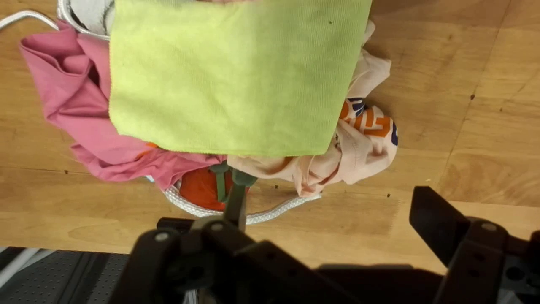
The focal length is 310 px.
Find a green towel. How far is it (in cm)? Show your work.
Pixel: (231, 71)
Endpoints: (111, 78), (350, 78)
Span in the image = 350 − 111 = 239 px
Real span ≈ 22.9 cm
Depth = focal length × real span / span in the image = 310 × 22.9 / 239 = 29.7 cm
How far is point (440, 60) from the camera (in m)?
0.36
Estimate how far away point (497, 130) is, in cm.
39.8
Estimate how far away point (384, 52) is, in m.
0.35
